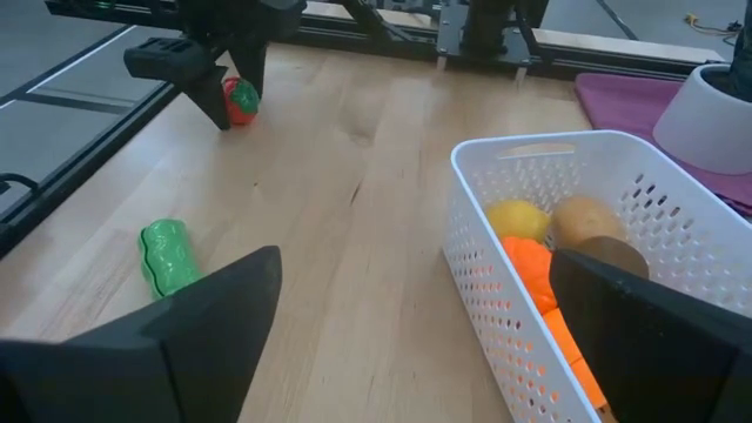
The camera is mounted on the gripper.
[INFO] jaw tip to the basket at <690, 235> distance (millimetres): 230
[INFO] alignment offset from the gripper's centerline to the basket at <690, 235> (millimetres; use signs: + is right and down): (189, 44)
